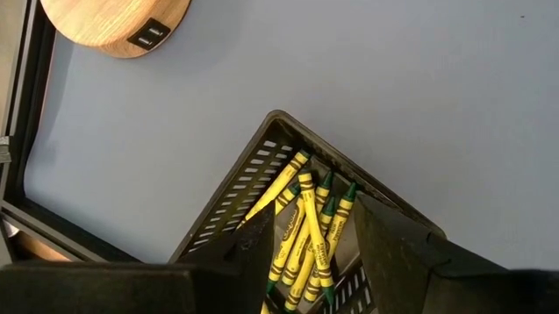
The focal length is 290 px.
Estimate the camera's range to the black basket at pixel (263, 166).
0.188 m

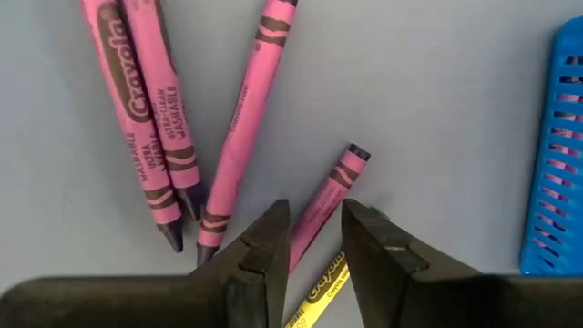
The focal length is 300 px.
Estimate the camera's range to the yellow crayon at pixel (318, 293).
0.120 m

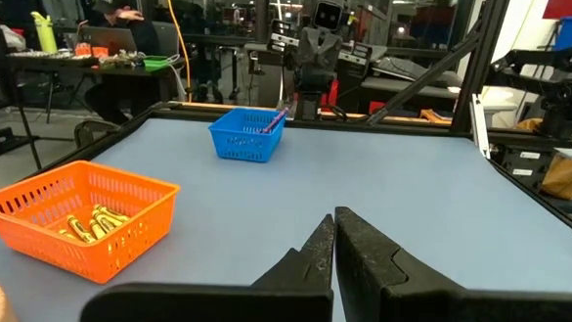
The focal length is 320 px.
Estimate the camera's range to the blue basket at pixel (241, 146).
0.546 m

